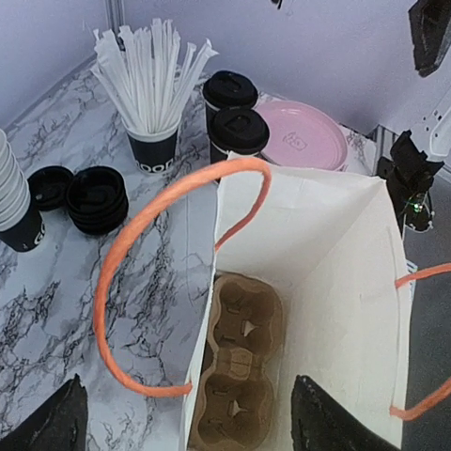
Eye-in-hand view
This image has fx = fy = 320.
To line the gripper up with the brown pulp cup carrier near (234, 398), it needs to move six centimetres to the right.
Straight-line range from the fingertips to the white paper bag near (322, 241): twenty-one centimetres.
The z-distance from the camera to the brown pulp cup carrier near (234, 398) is thirty-four centimetres.
